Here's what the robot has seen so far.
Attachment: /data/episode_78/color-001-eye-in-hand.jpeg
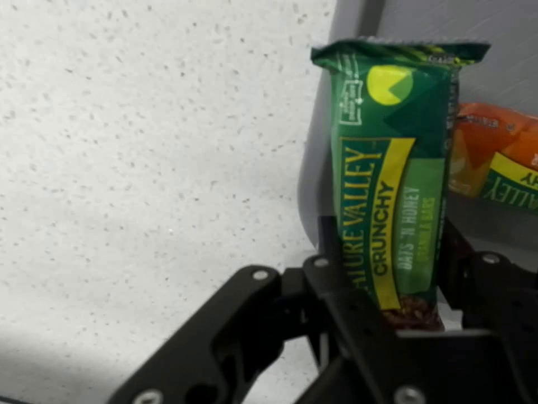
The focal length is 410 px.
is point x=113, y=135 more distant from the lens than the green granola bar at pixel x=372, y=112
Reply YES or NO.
YES

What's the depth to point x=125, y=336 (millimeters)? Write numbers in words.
three hundred six millimetres

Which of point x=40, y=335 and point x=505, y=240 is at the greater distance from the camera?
point x=40, y=335

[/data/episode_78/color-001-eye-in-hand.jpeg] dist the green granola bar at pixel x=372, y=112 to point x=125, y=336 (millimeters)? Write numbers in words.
two hundred sixty-one millimetres

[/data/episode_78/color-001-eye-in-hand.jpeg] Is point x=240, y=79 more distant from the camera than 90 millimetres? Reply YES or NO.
YES

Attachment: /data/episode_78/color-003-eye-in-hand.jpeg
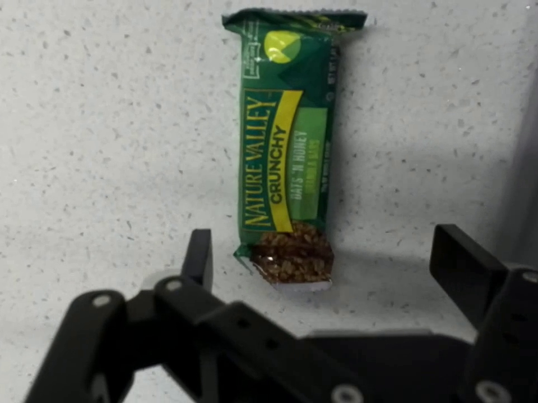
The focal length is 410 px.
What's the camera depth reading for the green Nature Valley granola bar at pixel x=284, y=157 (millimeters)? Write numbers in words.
one hundred eighty-one millimetres

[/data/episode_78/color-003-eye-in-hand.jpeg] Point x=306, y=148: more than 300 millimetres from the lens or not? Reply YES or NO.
NO

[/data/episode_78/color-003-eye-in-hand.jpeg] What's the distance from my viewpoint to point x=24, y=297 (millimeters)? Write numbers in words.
two hundred fifty-two millimetres

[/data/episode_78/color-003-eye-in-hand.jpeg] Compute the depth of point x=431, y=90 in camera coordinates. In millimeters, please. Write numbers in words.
one hundred eighty-six millimetres

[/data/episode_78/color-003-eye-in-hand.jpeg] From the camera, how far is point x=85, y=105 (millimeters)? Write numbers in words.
one hundred ninety-eight millimetres

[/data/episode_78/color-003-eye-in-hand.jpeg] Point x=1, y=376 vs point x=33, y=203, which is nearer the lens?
point x=33, y=203

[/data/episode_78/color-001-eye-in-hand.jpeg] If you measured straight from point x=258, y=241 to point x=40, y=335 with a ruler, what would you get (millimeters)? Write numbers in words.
one hundred ninety millimetres

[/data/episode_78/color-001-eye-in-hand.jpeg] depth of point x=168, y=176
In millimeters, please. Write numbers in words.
two hundred thirty-seven millimetres

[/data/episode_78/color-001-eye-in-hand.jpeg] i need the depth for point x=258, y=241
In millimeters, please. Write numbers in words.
two hundred forty-seven millimetres

